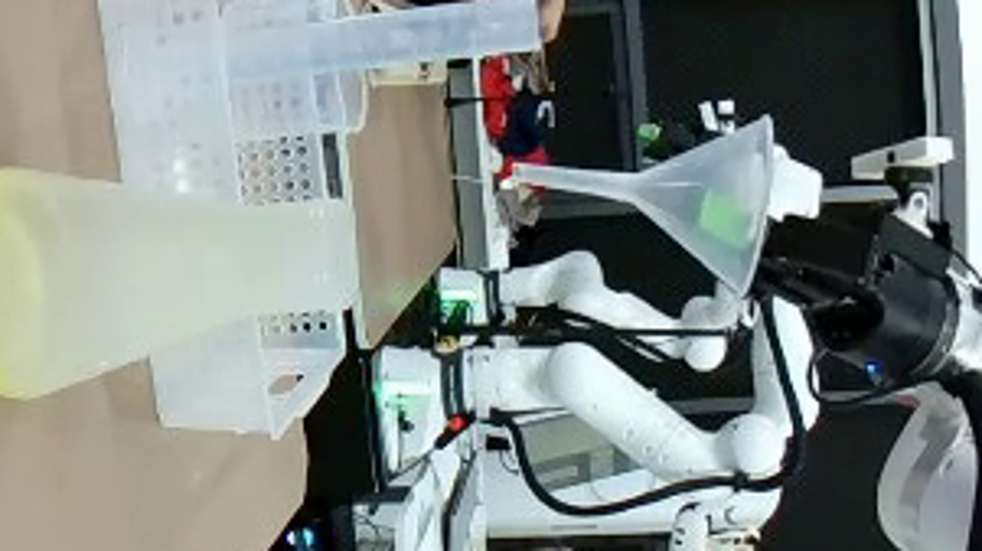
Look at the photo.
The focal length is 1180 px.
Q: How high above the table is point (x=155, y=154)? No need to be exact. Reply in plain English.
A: It's 26 mm up.
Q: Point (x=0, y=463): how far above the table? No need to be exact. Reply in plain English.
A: It's 0 mm up.
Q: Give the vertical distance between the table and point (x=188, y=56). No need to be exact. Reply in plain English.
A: Its height is 53 mm.
